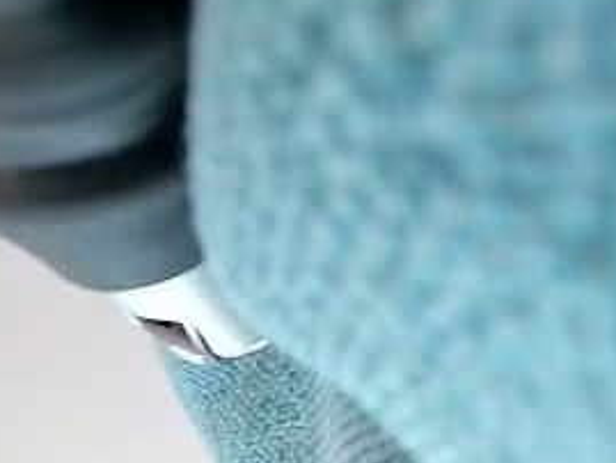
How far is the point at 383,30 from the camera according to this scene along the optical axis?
50 mm

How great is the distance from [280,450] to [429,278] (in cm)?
6.2

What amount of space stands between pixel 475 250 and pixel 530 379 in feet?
0.035

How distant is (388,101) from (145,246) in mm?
45

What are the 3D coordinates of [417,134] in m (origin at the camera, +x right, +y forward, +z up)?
(0.008, 0.052, 0.007)

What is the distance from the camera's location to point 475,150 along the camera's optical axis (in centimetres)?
5.0

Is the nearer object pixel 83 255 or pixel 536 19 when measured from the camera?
pixel 536 19

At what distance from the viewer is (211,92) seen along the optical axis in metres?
0.068

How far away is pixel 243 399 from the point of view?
11.3 centimetres

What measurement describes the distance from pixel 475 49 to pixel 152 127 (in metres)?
0.039

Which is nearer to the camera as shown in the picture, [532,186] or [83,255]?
[532,186]

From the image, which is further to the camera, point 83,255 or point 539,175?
point 83,255

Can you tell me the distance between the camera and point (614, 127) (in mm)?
44

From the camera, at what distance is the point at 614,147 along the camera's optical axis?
0.045 m

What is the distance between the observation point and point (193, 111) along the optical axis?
7.2cm

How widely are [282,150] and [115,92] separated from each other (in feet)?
0.062

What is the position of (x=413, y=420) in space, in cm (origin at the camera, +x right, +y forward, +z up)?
(1.0, 6.9, -1.8)

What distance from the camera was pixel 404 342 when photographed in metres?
0.064

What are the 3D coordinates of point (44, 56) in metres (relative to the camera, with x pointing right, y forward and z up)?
(-0.024, 0.065, 0.016)

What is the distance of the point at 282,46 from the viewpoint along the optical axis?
0.059 meters
